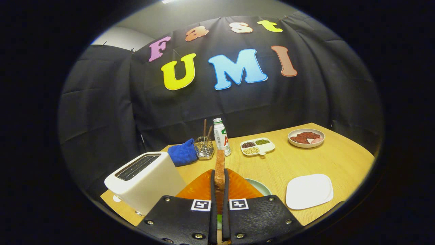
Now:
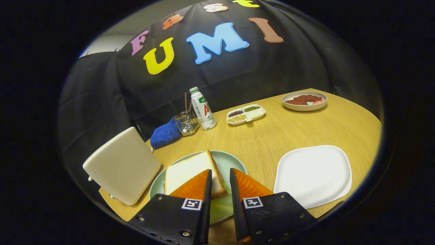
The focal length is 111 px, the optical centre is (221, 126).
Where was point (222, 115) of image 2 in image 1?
[235, 145]
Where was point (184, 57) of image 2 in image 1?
[204, 79]
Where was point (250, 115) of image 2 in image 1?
[262, 148]
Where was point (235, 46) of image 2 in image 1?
[255, 78]
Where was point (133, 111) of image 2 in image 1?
[141, 121]
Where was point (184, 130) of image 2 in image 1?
[201, 154]
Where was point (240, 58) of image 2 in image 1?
[257, 90]
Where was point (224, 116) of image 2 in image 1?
[237, 145]
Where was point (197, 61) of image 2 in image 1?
[216, 87]
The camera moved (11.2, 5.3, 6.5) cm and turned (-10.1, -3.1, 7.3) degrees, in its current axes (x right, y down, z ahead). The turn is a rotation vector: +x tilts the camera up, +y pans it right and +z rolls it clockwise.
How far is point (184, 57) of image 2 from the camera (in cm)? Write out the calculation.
In image 1: (204, 79)
Lens distortion: too large to triangulate
Depth ≈ 55.5 cm
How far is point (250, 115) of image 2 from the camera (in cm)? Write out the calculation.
In image 1: (262, 148)
Lens distortion: too large to triangulate
Depth ≈ 43.1 cm
